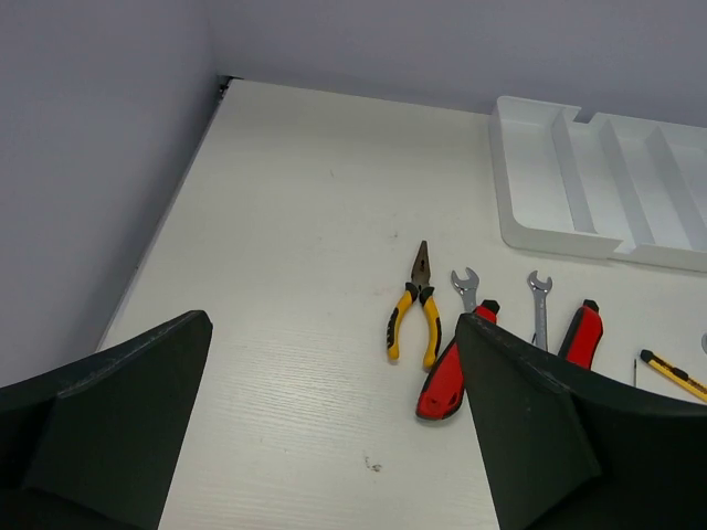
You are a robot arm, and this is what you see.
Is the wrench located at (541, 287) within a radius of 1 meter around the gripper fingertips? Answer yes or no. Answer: Yes.
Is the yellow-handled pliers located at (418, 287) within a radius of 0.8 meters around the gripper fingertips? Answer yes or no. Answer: Yes.
